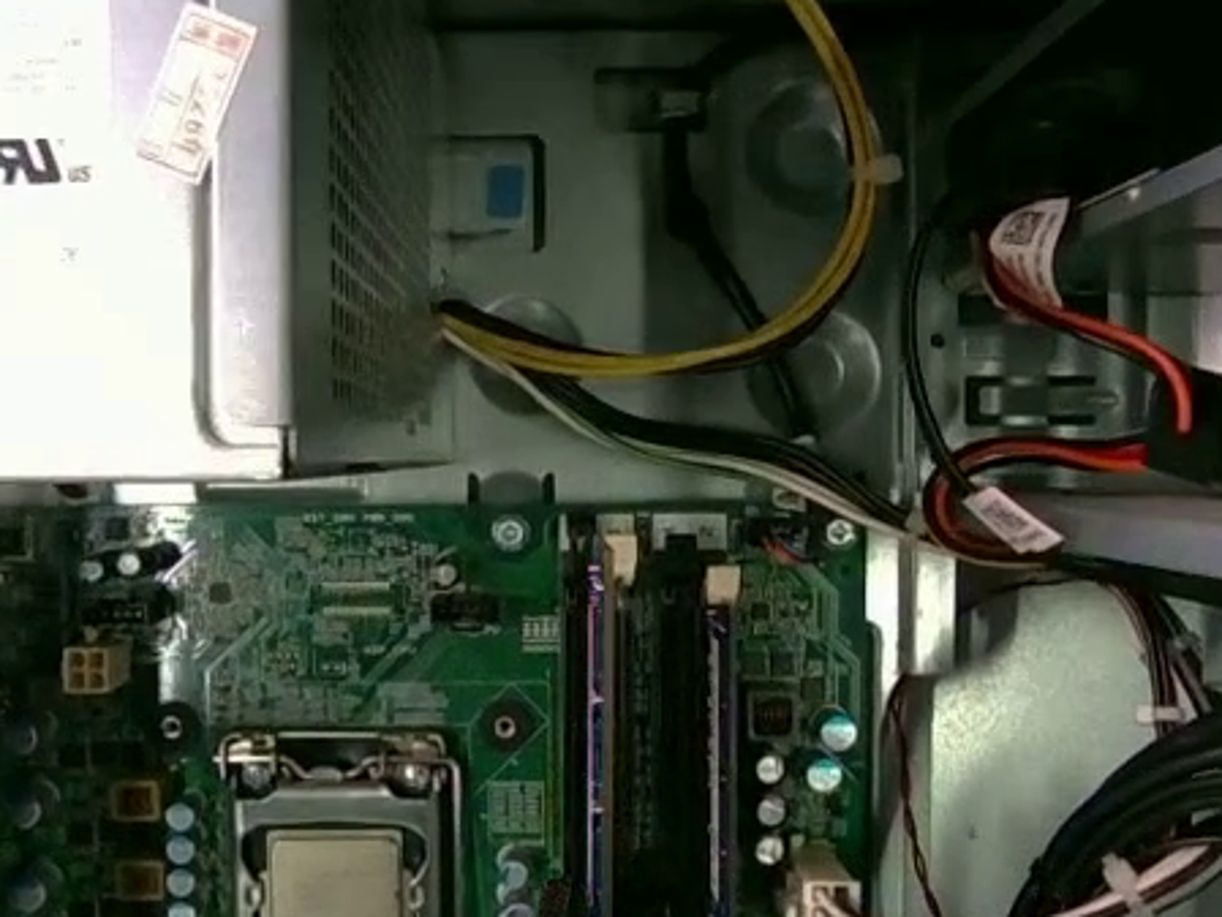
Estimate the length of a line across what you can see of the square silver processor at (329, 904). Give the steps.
Physical size ≈ 3.1 cm
Endpoints: (265, 904), (406, 904)
Apparent size = 406 - 265 = 141 px
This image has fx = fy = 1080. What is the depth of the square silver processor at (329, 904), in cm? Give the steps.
Depth = focal length × physical size / apparent size = 1080 × 3.1 / 141 = 23.7 cm
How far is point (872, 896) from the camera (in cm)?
24.9
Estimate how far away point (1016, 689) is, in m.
0.25
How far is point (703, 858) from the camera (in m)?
0.23
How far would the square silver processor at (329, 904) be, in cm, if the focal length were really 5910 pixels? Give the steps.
Depth = focal length × physical size / apparent size = 5910 × 3.1 / 141 = 129.9 cm
